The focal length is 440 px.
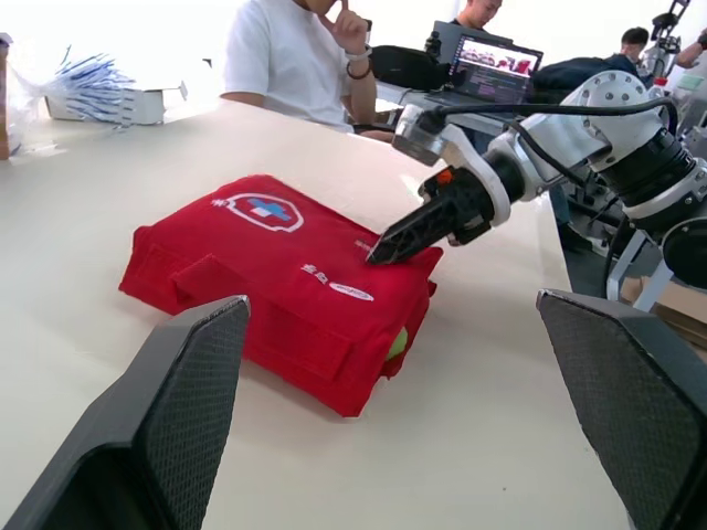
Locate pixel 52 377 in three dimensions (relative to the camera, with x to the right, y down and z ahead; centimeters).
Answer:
(-16.0, 5.9, 22.7)

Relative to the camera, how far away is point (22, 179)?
40.4cm

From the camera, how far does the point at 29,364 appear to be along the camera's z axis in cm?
23.1

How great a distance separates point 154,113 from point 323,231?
42.5 cm

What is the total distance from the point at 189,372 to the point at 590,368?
7.3 centimetres

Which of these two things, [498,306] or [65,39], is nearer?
[498,306]

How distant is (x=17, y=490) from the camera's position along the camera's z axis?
181 millimetres

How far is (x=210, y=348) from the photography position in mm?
79

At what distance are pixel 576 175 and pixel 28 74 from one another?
587mm

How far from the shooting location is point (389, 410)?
26.2 centimetres

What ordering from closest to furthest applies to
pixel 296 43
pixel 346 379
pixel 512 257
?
pixel 346 379 < pixel 512 257 < pixel 296 43

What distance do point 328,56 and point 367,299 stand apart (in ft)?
3.280

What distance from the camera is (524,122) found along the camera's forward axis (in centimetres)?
34.4

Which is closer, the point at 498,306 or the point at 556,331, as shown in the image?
the point at 556,331

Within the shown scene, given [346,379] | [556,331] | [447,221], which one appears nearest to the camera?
[556,331]

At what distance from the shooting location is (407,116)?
32.3 cm

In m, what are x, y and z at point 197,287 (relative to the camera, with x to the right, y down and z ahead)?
(-0.088, 0.012, 0.243)

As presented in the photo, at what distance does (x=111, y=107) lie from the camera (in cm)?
56.2

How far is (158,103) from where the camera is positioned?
607 millimetres

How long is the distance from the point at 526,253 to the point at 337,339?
12.10 inches

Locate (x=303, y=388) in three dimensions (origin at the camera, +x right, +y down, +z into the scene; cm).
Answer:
(-2.8, 6.7, 23.9)

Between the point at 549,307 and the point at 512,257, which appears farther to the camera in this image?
the point at 512,257

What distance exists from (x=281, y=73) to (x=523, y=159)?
83.2 centimetres
